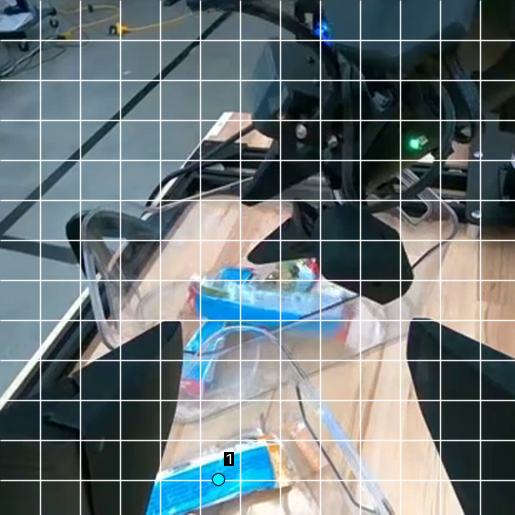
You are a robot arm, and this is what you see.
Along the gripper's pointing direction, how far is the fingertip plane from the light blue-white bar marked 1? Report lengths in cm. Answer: 12.8 centimeters
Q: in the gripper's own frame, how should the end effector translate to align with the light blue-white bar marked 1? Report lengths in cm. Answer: left by 3.4 centimeters and down by 17.2 centimeters
